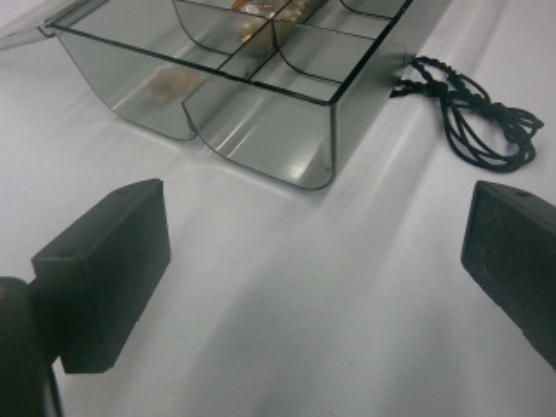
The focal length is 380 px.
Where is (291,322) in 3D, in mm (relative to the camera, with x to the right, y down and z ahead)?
(4, 34, 112)

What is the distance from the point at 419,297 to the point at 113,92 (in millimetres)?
144

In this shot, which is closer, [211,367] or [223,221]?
[211,367]

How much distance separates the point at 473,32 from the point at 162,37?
0.514ft

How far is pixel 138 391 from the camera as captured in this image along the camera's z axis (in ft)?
0.350

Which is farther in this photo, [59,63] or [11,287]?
[59,63]

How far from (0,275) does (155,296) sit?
0.061 meters

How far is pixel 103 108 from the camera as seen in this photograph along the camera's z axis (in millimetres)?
187

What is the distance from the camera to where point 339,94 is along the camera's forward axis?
0.324 feet

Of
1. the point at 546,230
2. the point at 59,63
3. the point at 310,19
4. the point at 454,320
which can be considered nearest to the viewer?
the point at 546,230

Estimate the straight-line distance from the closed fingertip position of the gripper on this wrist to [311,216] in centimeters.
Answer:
2.2

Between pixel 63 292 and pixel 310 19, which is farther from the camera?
pixel 310 19

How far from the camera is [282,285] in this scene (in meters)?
0.119

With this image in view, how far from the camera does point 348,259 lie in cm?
12.1

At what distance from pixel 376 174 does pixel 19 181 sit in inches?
5.87

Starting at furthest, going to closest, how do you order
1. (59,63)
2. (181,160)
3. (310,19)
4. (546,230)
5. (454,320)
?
1. (59,63)
2. (310,19)
3. (181,160)
4. (454,320)
5. (546,230)

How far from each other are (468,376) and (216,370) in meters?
0.068

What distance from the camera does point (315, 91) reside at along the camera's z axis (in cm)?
17.0

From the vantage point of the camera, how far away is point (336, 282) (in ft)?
0.385

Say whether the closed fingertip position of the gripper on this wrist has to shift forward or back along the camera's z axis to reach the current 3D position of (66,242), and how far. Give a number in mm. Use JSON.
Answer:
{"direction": "back", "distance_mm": 40}

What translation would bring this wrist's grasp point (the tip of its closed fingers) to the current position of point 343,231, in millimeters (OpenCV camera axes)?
(9, 6, 16)

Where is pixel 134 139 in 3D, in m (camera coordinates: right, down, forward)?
(-0.064, -0.031, 0.170)

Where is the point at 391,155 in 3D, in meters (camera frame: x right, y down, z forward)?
(0.044, -0.020, 0.144)

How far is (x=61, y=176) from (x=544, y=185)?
0.188 meters

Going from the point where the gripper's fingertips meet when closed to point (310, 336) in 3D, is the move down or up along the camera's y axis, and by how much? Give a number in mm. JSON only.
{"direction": "down", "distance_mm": 35}

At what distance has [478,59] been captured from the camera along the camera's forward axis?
0.562ft

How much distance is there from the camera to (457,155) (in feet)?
0.457
